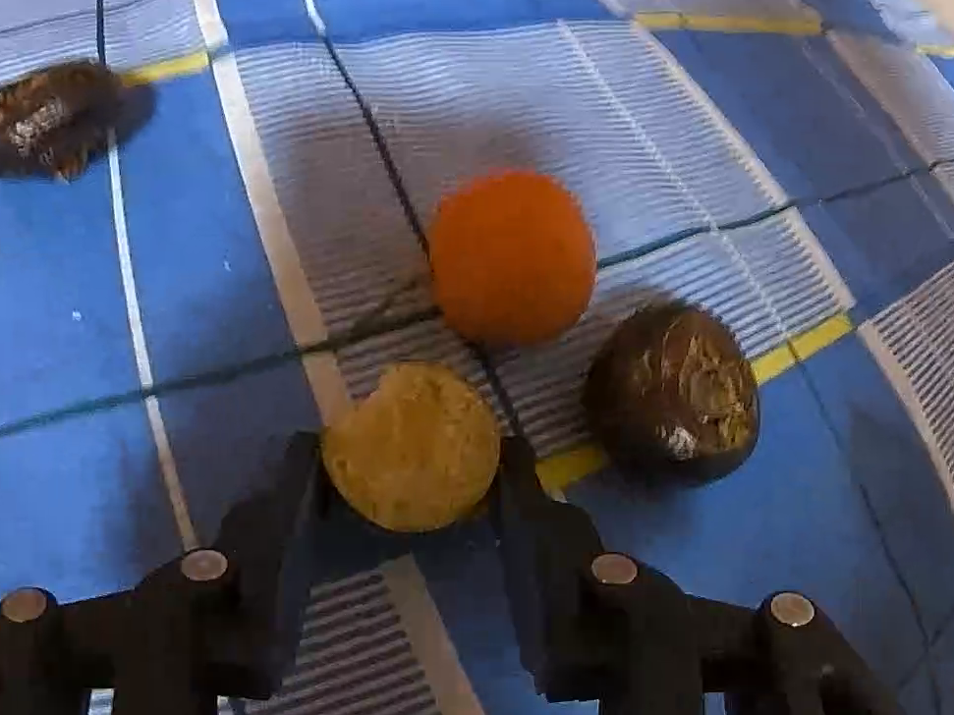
- Which piece, right or left, would the tan round fruit @ (413, 447) land in if the picture were sliced top to bottom at a point between the dark brown round fruit @ (673, 396) and the tan round fruit @ (413, 447)?
A) left B) right
- A
- Is the dark brown round fruit @ (673, 396) neither left of the centre nor in the exact middle of the photo?
A) yes B) no
- A
